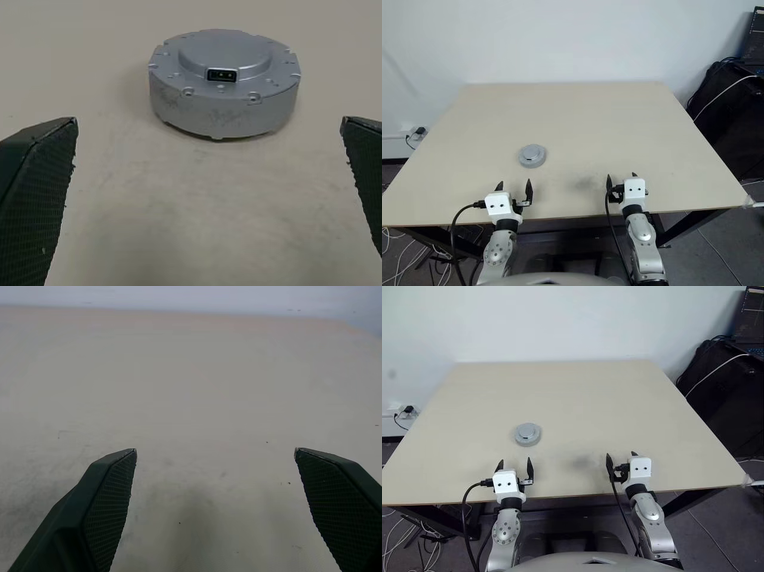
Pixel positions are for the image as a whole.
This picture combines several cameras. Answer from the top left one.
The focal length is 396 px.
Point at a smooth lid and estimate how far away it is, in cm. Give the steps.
Pixel: (223, 57)
Opposite edges: (180, 46), (271, 59)
Size in pixels = √((271 - 180)² + (59 - 46)²) = 92 px
Real size ≈ 5.1 cm
Depth = focal length · real size / size in pixels = 396 · 5.1 / 92 = 22.0 cm
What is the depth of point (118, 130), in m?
0.222
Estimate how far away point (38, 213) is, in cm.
7.4
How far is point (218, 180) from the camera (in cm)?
18.5
